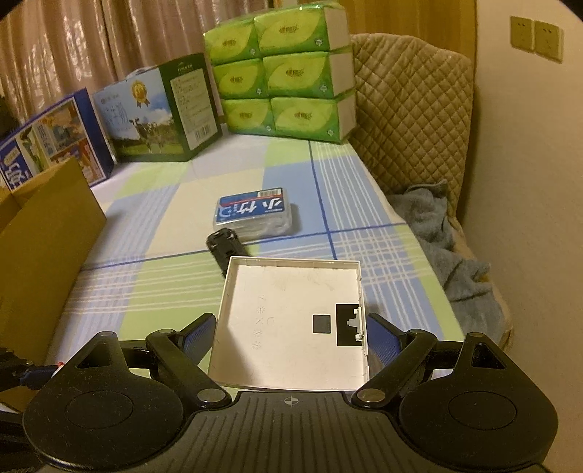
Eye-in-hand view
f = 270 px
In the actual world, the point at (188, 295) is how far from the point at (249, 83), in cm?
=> 40.4cm
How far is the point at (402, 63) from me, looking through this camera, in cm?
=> 48.3cm
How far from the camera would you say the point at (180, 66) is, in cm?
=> 38.2cm
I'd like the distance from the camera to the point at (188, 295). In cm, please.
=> 25.5cm
